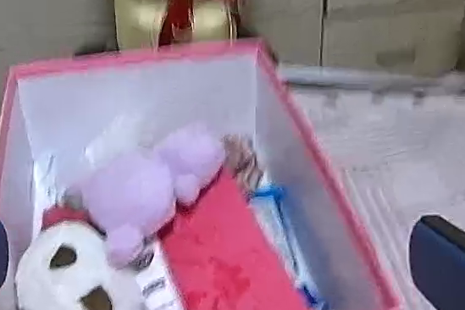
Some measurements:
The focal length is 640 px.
Q1. If this photo were cropped to just its left half, would most of the panda plush survive the crop?
A: yes
B: no
A1. A

Q2. If you index the photo as a matrix with rows counted from the top, does the panda plush sit in a later row than the lilac plush toy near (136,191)?
A: yes
B: no
A2. A

Q3. Which border of the image, left or right, is farther from the lilac plush toy?
A: right
B: left
A3. A

